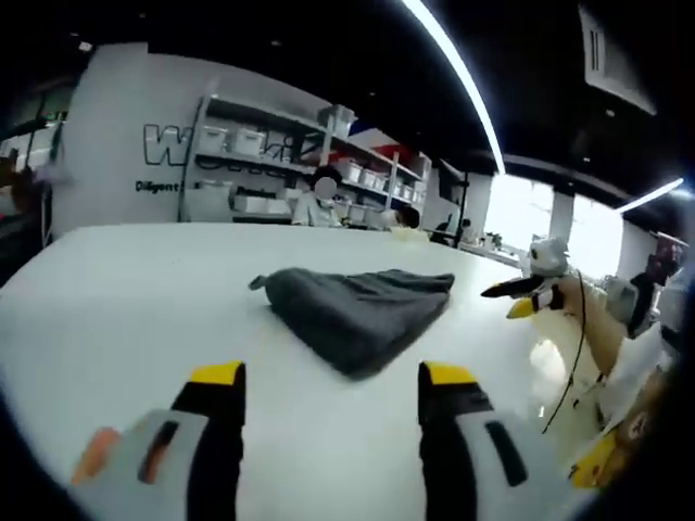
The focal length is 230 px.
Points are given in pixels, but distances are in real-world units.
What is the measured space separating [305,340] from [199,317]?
0.492 feet

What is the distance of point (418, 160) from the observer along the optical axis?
17.003ft

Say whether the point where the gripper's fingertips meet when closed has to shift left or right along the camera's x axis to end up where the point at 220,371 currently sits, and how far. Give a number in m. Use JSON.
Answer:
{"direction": "left", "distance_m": 0.053}

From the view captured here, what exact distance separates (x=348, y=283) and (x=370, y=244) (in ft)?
2.455

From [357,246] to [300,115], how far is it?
2954mm

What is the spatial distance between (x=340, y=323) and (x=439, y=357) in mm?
145

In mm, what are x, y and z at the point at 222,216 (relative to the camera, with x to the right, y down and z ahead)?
(-900, -335, 1511)

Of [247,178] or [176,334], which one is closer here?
[176,334]

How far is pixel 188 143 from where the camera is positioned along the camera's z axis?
1929 mm

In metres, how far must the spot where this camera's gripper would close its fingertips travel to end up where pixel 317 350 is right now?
0.143

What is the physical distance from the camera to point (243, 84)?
6.898 ft

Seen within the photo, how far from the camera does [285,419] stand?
0.491 ft

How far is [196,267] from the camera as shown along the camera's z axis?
0.422m

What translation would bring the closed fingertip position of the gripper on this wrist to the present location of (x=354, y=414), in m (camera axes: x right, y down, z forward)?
(0.012, 0.083, 0.044)

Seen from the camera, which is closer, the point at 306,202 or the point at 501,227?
the point at 306,202

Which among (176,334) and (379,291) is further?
(379,291)

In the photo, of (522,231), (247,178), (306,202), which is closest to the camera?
(306,202)

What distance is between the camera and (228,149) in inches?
75.87

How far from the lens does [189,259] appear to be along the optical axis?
0.460m

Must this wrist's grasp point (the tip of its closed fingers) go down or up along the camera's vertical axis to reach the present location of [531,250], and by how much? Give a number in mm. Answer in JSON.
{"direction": "up", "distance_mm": 72}

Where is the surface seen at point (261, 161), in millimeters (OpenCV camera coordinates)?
(-834, -1020, 2063)

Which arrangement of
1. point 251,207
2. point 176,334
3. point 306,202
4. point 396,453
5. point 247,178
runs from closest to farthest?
1. point 396,453
2. point 176,334
3. point 306,202
4. point 251,207
5. point 247,178

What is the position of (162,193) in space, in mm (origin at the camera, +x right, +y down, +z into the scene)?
(-2037, -765, 1896)

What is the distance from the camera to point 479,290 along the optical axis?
25.03 inches

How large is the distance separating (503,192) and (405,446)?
662.0cm

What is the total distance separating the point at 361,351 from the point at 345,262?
0.479m

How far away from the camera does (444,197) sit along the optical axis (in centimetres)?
202.9
